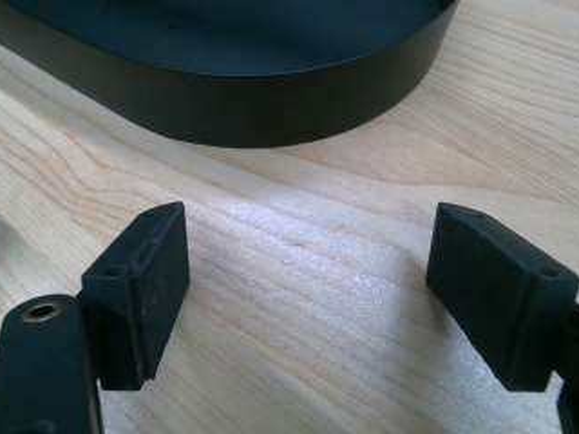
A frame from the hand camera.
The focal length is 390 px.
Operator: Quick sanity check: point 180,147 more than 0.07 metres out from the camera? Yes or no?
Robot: yes
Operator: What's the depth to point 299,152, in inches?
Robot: 5.0 inches
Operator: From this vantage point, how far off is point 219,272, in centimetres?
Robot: 10.6 centimetres
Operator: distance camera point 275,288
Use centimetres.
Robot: 10.5 centimetres
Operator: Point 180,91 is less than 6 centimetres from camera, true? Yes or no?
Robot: no
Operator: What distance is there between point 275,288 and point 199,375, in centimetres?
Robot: 2.8 centimetres
